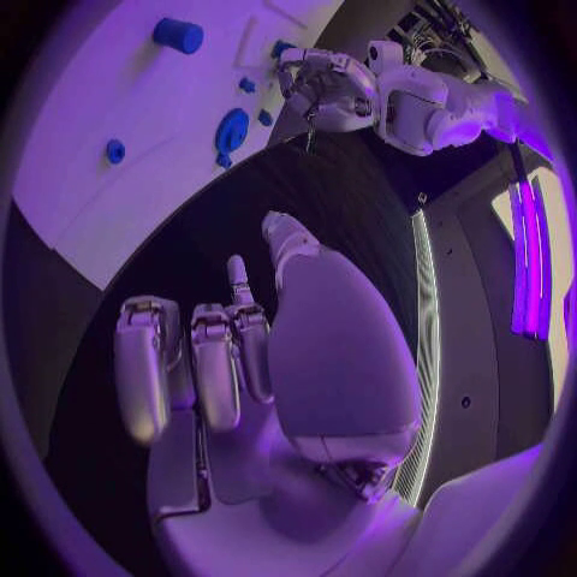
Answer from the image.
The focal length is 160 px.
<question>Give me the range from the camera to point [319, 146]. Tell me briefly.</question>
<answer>Around 1.180 meters.</answer>
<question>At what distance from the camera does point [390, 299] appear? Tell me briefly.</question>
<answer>About 1.080 meters from the camera.</answer>
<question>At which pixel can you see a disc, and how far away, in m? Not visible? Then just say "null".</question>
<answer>[230, 131], 0.176 meters</answer>
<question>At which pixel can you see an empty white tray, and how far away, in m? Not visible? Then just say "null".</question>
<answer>null</answer>
